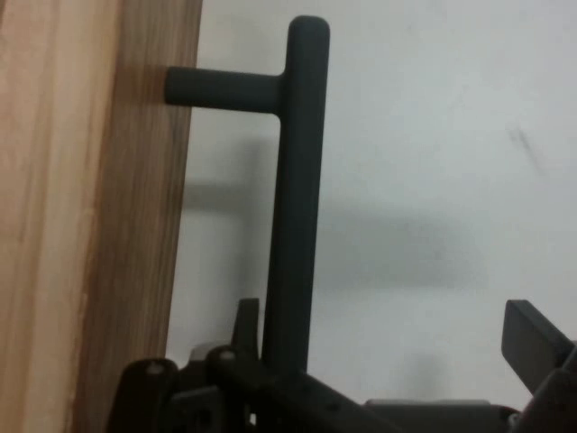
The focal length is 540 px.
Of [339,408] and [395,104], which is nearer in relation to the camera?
[339,408]

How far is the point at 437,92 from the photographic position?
10.63 inches

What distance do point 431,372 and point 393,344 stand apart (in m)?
0.02

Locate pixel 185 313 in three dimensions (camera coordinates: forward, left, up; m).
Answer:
(0.251, 0.048, -0.045)

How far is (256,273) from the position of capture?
255 millimetres

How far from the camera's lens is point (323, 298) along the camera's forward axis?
0.838ft

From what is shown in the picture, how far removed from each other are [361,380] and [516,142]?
0.445 ft

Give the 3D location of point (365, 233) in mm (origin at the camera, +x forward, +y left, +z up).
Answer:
(259, -36, -8)

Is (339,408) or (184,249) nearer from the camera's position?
(339,408)

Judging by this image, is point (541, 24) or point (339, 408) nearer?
point (339, 408)

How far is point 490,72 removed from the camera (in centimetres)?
27.2

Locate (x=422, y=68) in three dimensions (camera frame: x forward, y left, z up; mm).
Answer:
(271, -66, 73)

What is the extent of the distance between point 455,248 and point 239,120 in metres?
0.12

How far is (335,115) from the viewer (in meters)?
0.27

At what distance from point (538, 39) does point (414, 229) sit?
115 millimetres

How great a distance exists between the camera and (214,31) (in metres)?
0.27

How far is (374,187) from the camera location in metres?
0.26

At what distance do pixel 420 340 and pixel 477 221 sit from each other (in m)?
0.06

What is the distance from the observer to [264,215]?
0.26 metres

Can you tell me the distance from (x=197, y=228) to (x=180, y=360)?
0.199ft

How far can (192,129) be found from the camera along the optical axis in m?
0.26
